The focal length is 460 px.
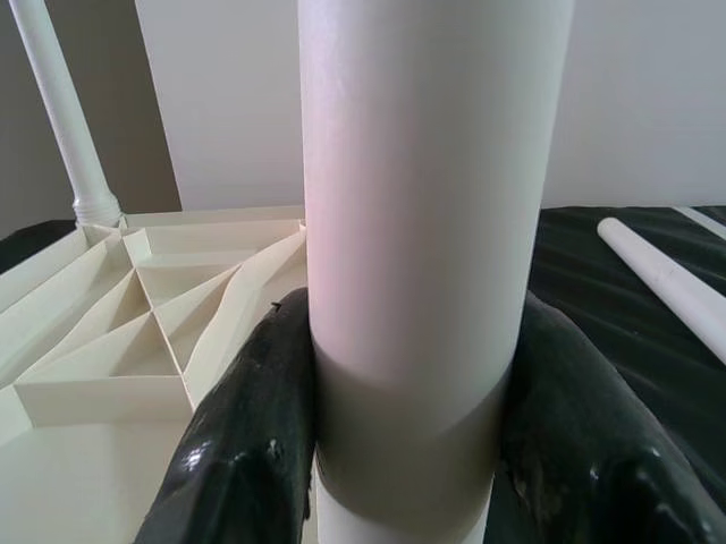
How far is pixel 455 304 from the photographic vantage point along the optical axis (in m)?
0.060

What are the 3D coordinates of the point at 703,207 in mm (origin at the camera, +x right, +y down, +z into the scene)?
(421, -72, 561)

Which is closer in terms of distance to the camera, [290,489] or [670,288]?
[290,489]

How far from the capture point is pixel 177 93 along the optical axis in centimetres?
60.4

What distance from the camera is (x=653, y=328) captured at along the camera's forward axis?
37.6cm

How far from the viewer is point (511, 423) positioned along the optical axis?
68mm

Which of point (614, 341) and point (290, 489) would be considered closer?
point (290, 489)

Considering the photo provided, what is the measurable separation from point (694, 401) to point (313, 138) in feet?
1.120

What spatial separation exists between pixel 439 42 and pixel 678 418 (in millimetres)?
326

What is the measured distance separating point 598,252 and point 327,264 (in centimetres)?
53.3

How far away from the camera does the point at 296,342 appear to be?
7.0cm

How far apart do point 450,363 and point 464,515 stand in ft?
0.107

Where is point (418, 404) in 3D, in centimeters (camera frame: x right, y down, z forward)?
(0.8, 2.0, 6.5)

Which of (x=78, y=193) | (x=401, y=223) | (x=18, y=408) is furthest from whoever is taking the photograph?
(x=78, y=193)

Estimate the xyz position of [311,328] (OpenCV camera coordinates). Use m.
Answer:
(-0.008, 0.010, 0.074)

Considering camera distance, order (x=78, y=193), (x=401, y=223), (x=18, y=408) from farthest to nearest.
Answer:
(x=78, y=193) > (x=18, y=408) > (x=401, y=223)

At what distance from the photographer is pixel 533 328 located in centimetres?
7.0

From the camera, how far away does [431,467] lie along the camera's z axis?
2.75 inches

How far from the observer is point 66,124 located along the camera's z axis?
0.452m

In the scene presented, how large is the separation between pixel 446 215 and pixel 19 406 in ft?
1.103

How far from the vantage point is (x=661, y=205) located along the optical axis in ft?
1.855

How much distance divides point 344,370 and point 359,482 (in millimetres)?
21

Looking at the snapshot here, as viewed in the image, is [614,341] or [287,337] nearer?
[287,337]
